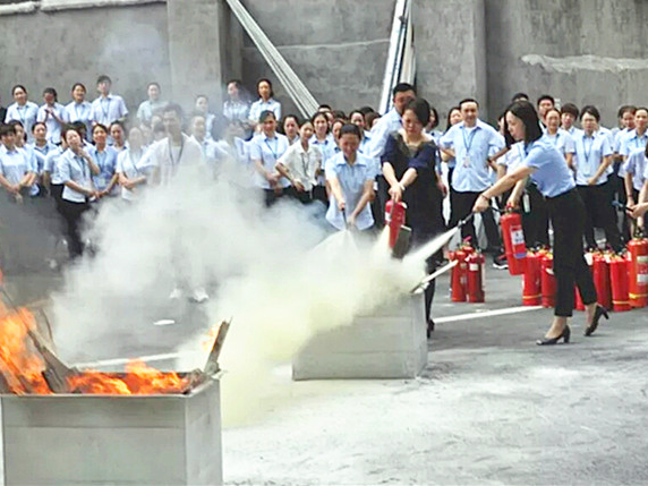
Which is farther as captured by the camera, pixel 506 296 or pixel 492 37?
pixel 492 37

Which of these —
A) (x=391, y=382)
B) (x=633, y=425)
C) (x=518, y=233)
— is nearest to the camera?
(x=633, y=425)

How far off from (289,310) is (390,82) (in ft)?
33.2

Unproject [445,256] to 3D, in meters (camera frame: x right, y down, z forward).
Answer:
(1.37, 0.15, 15.21)

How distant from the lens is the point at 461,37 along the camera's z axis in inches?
740

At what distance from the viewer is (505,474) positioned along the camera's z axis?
21.4 feet

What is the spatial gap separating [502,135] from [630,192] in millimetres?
2171

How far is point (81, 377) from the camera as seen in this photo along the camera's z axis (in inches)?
229

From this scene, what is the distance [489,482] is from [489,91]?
13552mm

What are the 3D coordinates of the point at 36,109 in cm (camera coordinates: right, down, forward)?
(-343, -160, 1607)

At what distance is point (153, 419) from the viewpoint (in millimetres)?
5399

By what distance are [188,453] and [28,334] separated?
102cm

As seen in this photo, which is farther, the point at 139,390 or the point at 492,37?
the point at 492,37

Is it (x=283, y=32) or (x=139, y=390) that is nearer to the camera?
(x=139, y=390)

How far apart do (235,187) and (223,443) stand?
684 cm

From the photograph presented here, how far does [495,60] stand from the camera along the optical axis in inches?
765

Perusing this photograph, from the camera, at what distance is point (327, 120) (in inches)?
600

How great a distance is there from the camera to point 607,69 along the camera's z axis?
20897mm

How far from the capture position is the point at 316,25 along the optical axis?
1978cm

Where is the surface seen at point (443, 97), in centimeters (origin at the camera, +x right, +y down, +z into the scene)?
(167, -203, 1888)

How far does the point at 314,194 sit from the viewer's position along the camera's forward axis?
47.5ft

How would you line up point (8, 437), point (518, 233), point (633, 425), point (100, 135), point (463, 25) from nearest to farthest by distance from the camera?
1. point (8, 437)
2. point (633, 425)
3. point (518, 233)
4. point (100, 135)
5. point (463, 25)

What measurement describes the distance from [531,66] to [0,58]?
800 centimetres
